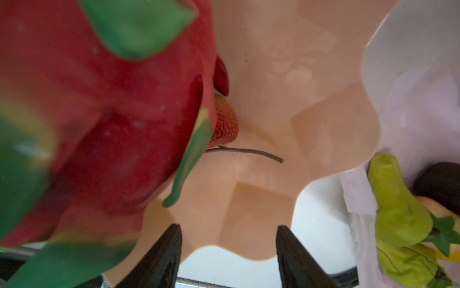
**Question:** Tell me which way, left or right, the TCP should go for the pale pink plastic bag @ (419,119).
**Answer:** Right

**Question:** Check whether the red strawberry @ (226,132) sits less than 0.04 m away from the jaw tips.
**Answer:** No

**Question:** How far is it, along the gripper's heading, from the fingertips to the pale pink plastic bag @ (419,119)?
**Answer:** 0.120 m

